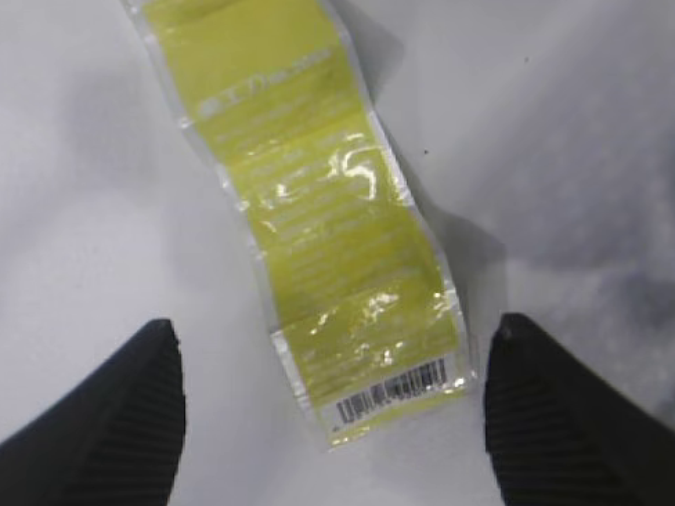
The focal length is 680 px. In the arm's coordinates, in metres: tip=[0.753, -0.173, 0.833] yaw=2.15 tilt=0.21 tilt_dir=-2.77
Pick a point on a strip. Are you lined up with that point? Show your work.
Strip: pixel (310, 195)
Going straight down, the gripper lands at: (323, 284)
Offset right in the image: about -0.002 m
Offset up in the image: about 0.018 m
Image right, in the arm's axes = (cos(yaw), sin(yaw)) = (cos(2.15), sin(2.15)) = (-0.547, 0.837)
Image up, in the arm's axes = (-sin(yaw), cos(yaw)) = (-0.837, -0.547)
Move = offset right * image right + offset up * image up = -0.002 * (-0.547, 0.837) + 0.018 * (-0.837, -0.547) = (-0.014, -0.012) m
Goal = tip + move = (0.753, -0.173) + (-0.014, -0.012) = (0.739, -0.185) m
Length of the move = sqrt((-0.014)^2 + (-0.012)^2) = 0.018 m
Lined up (within 0.02 m)? 0.018 < 0.02, so yes
